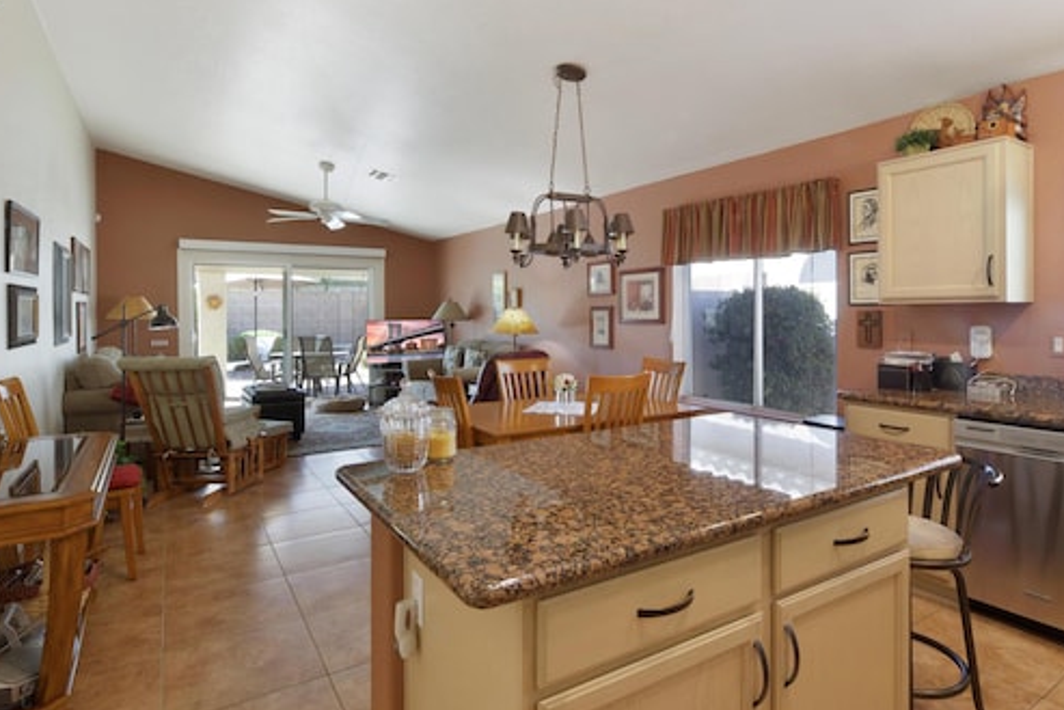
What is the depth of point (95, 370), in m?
4.738
